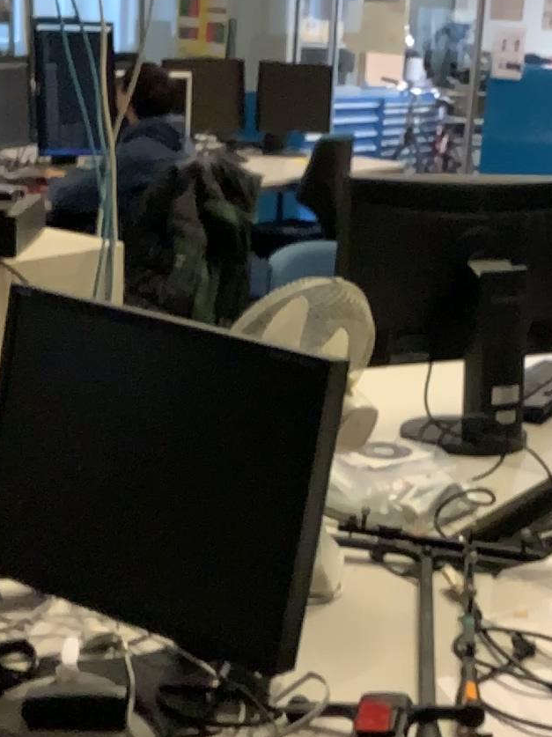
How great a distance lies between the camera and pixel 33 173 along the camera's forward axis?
225 centimetres

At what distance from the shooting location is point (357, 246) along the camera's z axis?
260cm

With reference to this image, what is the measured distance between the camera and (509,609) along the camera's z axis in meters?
1.88

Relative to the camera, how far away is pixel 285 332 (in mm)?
1762

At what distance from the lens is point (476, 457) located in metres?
2.43

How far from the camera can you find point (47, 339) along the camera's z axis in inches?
64.2

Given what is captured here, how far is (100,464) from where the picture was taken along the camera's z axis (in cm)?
160

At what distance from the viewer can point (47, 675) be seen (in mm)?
1628
